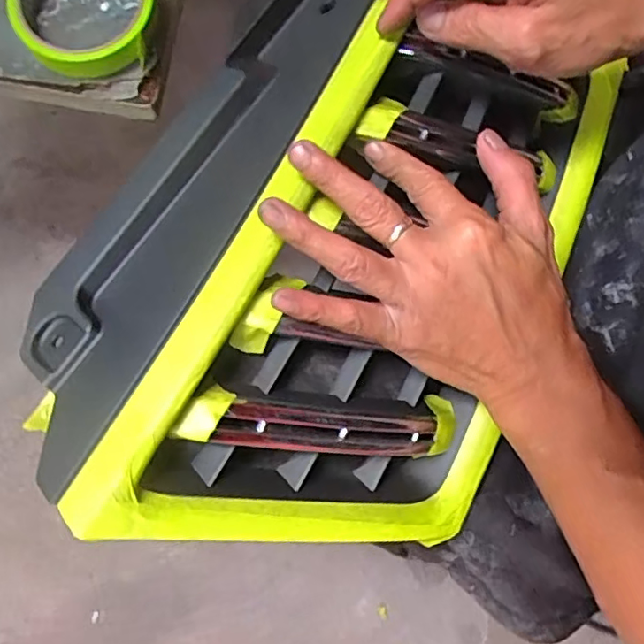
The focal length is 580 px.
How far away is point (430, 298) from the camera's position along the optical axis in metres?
0.277

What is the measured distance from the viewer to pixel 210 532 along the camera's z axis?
0.872 ft

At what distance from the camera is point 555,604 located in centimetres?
34.2

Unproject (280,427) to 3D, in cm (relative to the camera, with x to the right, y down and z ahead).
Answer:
(-2.1, 5.2, 28.6)

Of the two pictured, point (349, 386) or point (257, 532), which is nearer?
point (257, 532)

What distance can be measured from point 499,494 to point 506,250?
0.475 feet

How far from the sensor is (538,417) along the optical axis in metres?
0.286

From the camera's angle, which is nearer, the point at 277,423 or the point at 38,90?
the point at 277,423

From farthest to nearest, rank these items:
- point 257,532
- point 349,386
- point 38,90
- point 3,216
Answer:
point 3,216 > point 38,90 > point 349,386 > point 257,532

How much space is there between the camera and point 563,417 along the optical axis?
11.07 inches

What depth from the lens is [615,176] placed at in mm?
354

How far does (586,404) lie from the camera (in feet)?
0.916

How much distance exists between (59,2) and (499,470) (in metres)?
0.413

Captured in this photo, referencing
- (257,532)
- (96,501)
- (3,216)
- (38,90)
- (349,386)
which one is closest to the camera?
(96,501)

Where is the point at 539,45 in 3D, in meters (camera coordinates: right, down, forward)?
(0.108, -0.137, 0.290)

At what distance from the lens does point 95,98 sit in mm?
374

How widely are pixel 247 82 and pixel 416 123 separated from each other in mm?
101

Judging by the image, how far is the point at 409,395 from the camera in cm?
32.8

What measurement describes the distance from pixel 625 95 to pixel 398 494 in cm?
31.2

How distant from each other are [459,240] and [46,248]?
23.92 inches

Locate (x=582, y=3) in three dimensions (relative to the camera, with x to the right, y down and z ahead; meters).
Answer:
(0.126, -0.154, 0.284)

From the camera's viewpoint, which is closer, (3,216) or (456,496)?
(456,496)

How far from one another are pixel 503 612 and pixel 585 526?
102 mm
